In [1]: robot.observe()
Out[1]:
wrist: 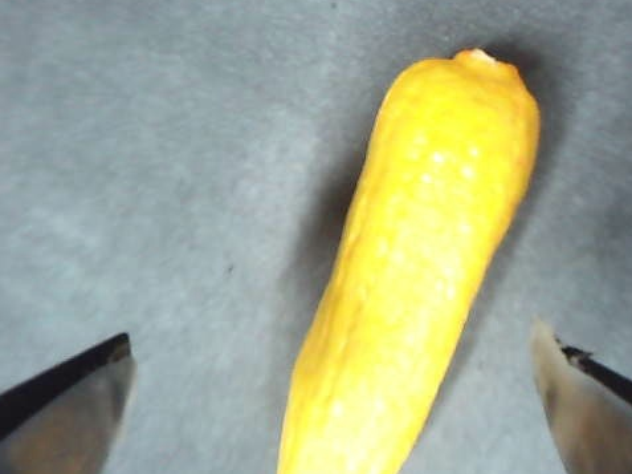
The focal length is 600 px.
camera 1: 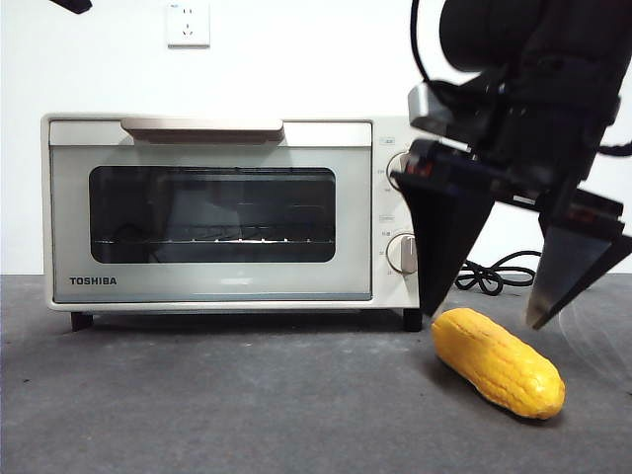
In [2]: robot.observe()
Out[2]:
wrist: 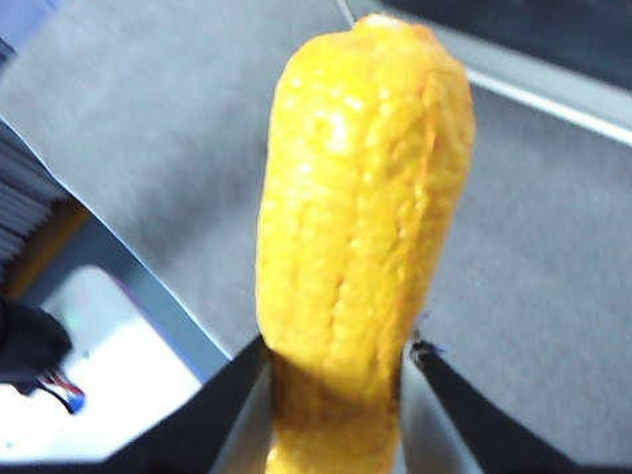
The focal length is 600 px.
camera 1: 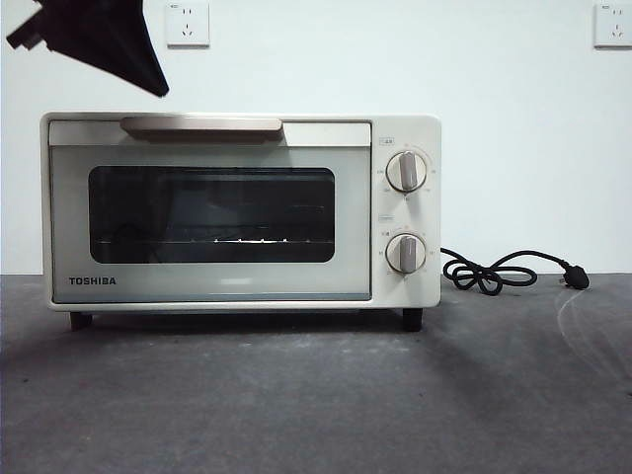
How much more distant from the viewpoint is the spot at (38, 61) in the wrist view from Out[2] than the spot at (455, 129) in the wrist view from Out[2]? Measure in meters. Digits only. 0.639
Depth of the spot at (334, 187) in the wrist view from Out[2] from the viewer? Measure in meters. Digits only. 0.104
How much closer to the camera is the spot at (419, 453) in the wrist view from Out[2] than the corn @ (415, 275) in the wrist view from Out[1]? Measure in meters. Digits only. 0.021
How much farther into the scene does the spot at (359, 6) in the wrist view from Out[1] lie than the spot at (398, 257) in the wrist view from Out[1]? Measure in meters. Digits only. 0.033
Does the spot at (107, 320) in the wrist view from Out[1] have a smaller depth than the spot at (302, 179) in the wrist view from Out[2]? No.
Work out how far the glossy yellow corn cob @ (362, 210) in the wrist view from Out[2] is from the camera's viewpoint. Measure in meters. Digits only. 0.105
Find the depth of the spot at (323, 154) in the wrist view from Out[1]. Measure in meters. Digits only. 0.174
